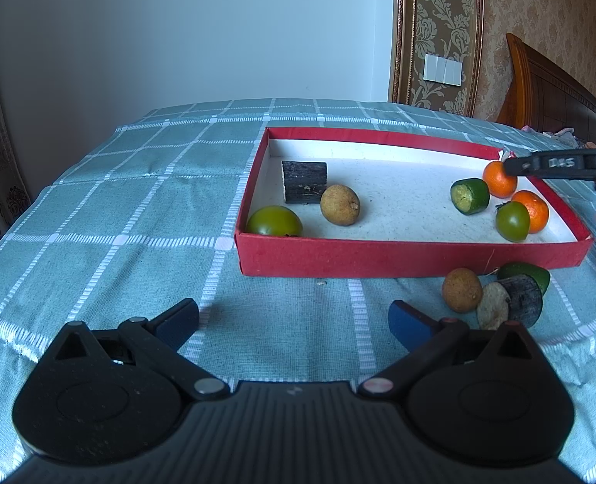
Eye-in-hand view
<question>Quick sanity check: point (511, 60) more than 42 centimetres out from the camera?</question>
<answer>yes</answer>
